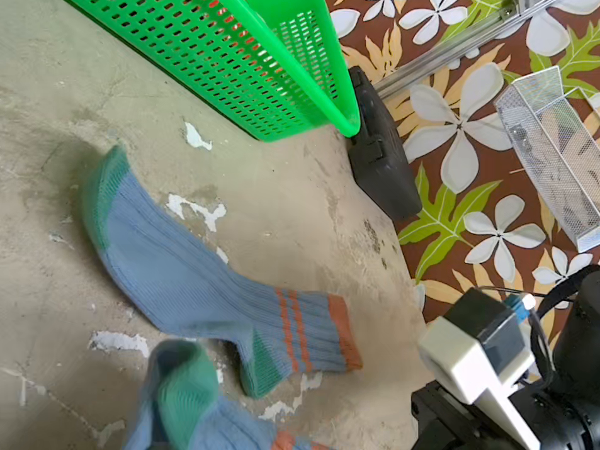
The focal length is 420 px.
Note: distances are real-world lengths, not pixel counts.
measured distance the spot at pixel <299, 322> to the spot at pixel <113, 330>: 7 in.
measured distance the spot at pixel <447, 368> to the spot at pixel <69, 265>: 8 in.
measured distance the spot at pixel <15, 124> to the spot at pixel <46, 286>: 3 in.
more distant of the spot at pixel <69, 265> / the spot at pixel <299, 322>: The spot at pixel <299, 322>.
